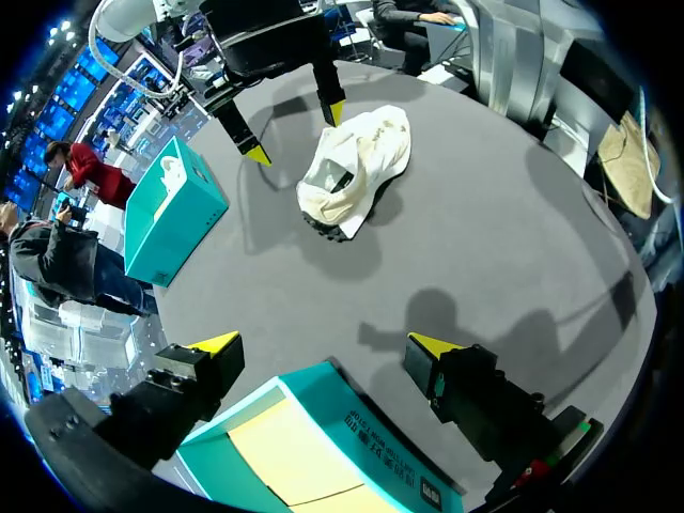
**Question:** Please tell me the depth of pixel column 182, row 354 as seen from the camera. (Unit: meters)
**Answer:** approximately 0.062 m

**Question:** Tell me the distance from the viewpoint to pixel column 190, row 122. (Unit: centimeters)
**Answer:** approximately 308.8 cm

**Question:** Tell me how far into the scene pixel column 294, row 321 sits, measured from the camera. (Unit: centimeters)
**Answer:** approximately 35.5 cm

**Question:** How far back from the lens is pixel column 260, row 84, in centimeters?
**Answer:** approximately 70.8 cm

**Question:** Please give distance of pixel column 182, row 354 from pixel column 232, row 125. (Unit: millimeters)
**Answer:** approximately 201 mm

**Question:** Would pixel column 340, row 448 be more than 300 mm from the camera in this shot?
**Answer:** no

